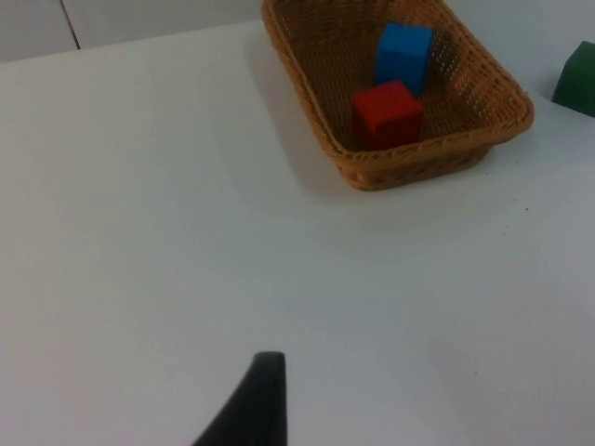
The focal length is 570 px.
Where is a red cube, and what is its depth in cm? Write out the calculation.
Position in the image: (387, 111)
Opposite edges: (352, 125), (422, 107)
Size in the image = √((422 - 352)² + (125 - 107)²) = 72 px
Actual size ≈ 6.9 cm
Distance = focal length × actual size / size in the image = 570 × 6.9 / 72 = 54.6 cm
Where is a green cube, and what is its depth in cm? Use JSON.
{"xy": [575, 90], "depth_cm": 59.3}
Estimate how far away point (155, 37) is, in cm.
72.6
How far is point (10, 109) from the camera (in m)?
0.642
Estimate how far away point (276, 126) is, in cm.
60.9
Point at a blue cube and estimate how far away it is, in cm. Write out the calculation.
Position in the image: (403, 48)
Opposite edges: (377, 53), (427, 63)
Size in the image = √((427 - 377)² + (63 - 53)²) = 51 px
Actual size ≈ 5.2 cm
Distance = focal length × actual size / size in the image = 570 × 5.2 / 51 = 58.1 cm
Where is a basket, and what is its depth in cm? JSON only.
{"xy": [325, 39], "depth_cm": 68.4}
